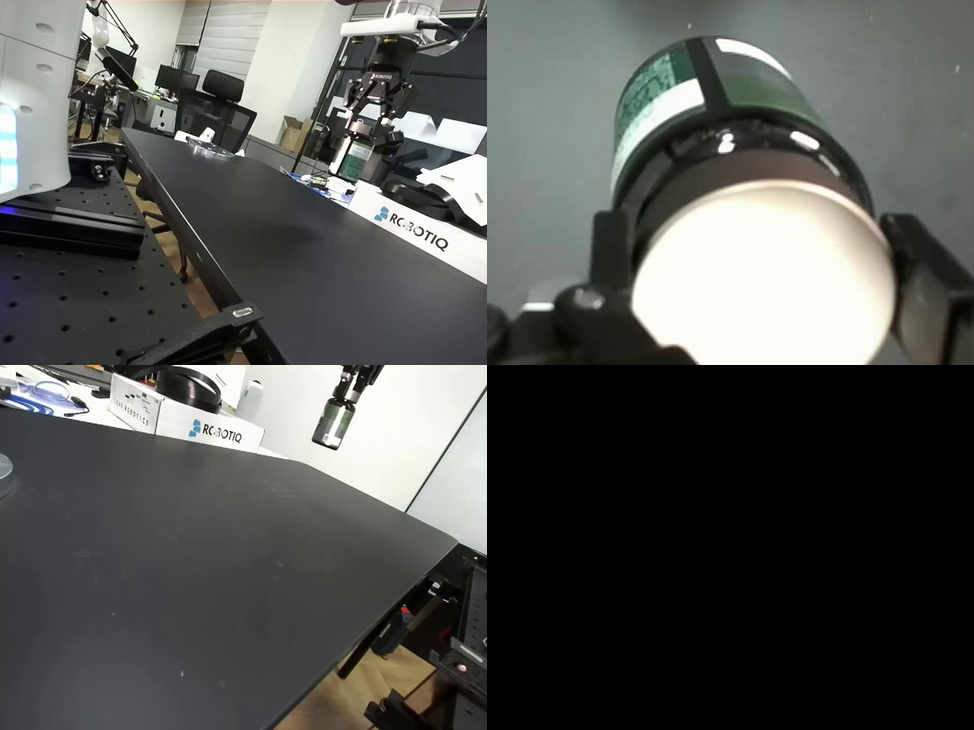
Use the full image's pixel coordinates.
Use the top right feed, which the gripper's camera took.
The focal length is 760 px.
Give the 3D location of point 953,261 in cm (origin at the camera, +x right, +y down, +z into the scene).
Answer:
(4.1, 1.4, 14.8)

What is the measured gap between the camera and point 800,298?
16.0 cm

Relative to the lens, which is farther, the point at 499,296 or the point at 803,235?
the point at 499,296

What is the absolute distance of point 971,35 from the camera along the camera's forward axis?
0.397m

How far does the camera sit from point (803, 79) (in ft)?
1.293

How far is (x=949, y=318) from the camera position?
0.453 ft

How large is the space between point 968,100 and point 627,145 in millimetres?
266

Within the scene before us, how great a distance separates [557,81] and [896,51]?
17.1 centimetres

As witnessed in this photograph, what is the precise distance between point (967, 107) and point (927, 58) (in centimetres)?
3.6

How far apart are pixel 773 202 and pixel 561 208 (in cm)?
27.1

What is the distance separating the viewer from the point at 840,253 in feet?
0.518

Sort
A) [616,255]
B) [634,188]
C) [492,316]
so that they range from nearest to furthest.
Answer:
[492,316], [616,255], [634,188]

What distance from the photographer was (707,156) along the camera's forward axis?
0.532 ft

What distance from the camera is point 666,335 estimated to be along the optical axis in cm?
15.7

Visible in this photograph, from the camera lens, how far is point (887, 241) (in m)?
0.164

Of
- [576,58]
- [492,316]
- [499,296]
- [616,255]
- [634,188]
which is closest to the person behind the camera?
[492,316]

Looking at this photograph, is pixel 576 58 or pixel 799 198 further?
pixel 576 58

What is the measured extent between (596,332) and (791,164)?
6.2 centimetres

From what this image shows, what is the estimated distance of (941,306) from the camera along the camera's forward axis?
140 millimetres

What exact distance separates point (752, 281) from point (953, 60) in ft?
0.914

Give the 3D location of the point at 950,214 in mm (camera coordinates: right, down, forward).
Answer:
(118, 17, 436)

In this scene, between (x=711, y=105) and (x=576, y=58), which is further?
(x=576, y=58)

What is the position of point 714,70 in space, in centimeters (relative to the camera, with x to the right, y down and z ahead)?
(-0.5, -3.1, 20.8)
